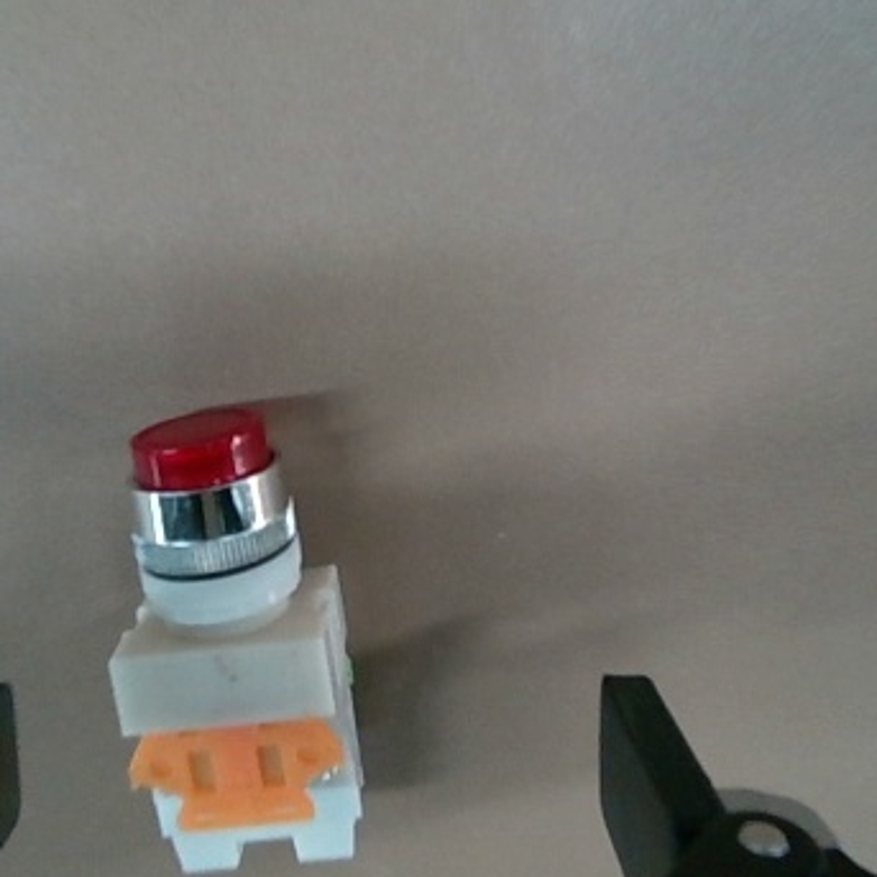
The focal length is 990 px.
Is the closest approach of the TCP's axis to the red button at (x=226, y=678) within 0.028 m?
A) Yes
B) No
A) Yes
